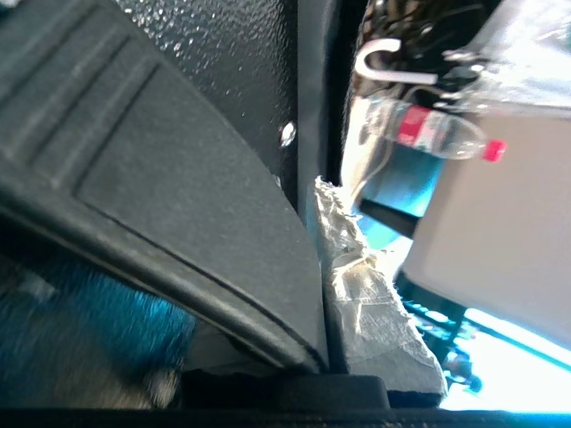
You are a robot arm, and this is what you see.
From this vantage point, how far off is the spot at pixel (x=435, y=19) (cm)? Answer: 54.7 cm
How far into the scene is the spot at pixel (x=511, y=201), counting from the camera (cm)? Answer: 67.9 cm
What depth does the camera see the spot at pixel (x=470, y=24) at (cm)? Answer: 55.8 cm
